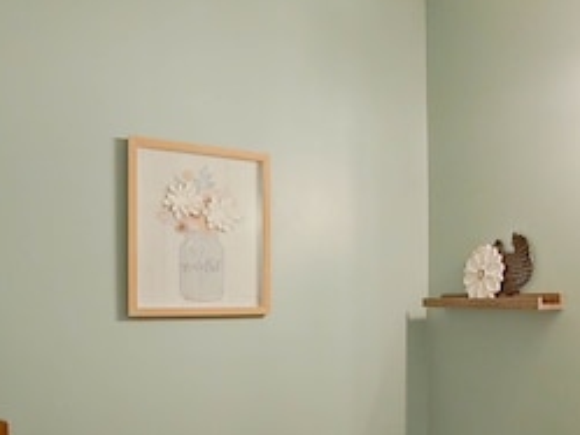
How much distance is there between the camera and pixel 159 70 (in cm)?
179

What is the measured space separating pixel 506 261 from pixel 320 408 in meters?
0.79

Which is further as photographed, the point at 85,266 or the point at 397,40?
the point at 397,40

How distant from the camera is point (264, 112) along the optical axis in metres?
1.89

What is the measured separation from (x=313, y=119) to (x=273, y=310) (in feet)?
2.19

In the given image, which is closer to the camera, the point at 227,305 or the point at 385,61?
the point at 227,305

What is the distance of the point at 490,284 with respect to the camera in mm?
1634

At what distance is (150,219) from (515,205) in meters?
1.11

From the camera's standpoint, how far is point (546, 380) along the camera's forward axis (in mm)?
1444

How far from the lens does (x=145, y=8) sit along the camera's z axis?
181cm

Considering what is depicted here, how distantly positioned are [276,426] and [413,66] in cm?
142

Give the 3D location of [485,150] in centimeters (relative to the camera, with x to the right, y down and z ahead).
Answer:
(67, -21, 180)

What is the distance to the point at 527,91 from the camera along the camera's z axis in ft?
5.40

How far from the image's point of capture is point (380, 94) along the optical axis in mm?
2073

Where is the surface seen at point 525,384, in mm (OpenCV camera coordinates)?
(719, 511, 1513)

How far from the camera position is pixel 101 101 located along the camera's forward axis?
67.7 inches

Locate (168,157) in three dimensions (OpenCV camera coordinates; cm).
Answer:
(-34, -16, 174)

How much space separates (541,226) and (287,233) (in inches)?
31.8

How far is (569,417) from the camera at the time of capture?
1347mm

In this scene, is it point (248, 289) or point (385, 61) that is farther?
point (385, 61)

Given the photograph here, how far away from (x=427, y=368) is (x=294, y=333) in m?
0.56
